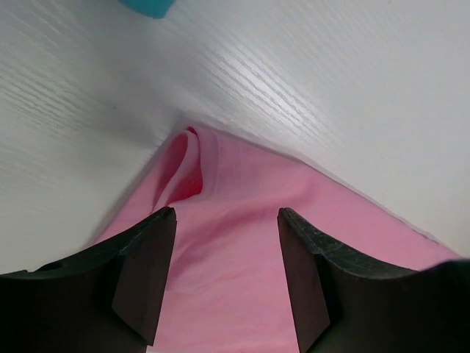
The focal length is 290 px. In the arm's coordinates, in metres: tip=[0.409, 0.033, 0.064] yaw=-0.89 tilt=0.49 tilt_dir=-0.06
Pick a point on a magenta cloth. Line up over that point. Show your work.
Magenta cloth: at (228, 187)
Spot straight below the gripper: (212, 186)
Error right in the picture ≈ 0.012 m
Error up in the picture ≈ -0.009 m
Picture right, in the arm's axes = (cos(yaw), sin(yaw)) = (cos(-0.89), sin(-0.89)) = (0.629, -0.777)
Picture up, in the arm's axes = (-sin(yaw), cos(yaw)) = (0.777, 0.629)
Move = error right * picture right + error up * picture up = 0.012 * (0.629, -0.777) + (-0.009) * (0.777, 0.629) = (0.001, -0.015) m
New position = tip + move = (0.409, 0.033) + (0.001, -0.015) = (0.410, 0.018) m
Length of the move = sqrt(0.001^2 + (-0.015)^2) = 0.015 m
Lined up before moving (within 0.02 m)? 0.015 < 0.02, so yes
